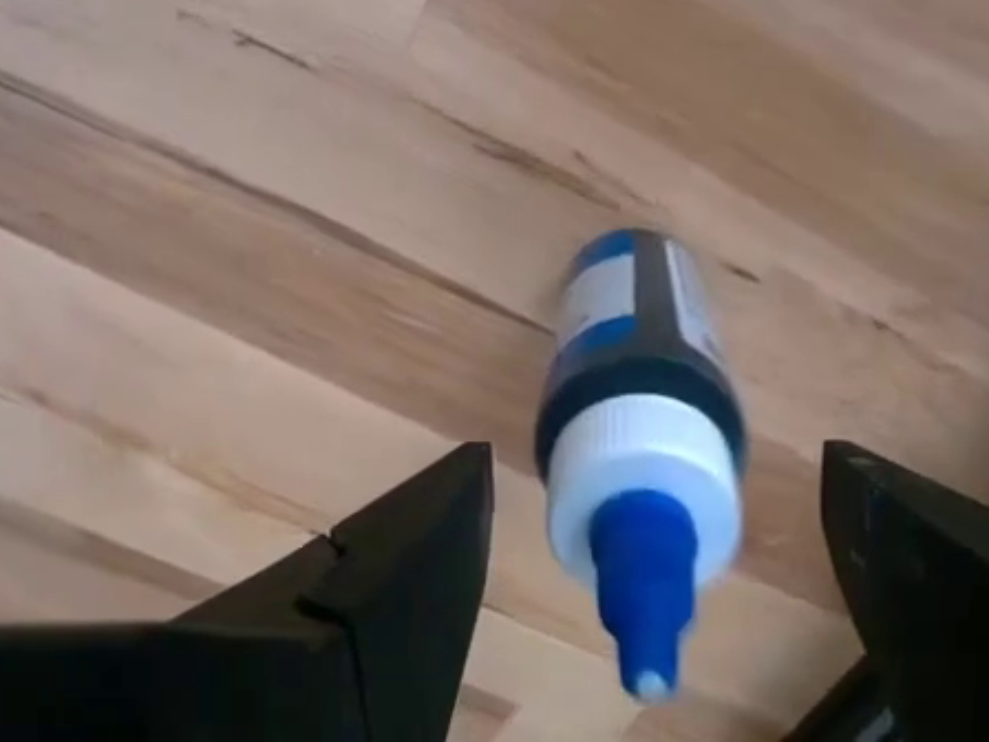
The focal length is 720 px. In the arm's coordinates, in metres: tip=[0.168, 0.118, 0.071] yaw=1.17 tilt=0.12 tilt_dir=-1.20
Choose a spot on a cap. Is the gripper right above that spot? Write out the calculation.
Cap: pixel (641, 524)
Where the gripper would land: (659, 468)
Offset right in the picture ≈ -0.003 m
Offset up in the picture ≈ 0.006 m (as if seen from straight overhead; perspective puts the point's pixel below the landing spot)
Picture right, in the arm's axes = (cos(yaw), sin(yaw)) = (cos(1.17), sin(1.17)) = (0.390, 0.921)
Picture up, in the arm's axes = (-sin(yaw), cos(yaw)) = (-0.921, 0.390)
Move = offset right · picture right + offset up · picture up = -0.003 · (0.390, 0.921) + 0.006 · (-0.921, 0.390) = (-0.007, 0.000) m
Goal = tip + move = (0.168, 0.118) + (-0.007, 0.000) = (0.161, 0.118) m
Distance to move = √((-0.007)² + 0.000²) = 0.007 m
Lined up (within 0.02 m)? 0.007 < 0.02, so yes
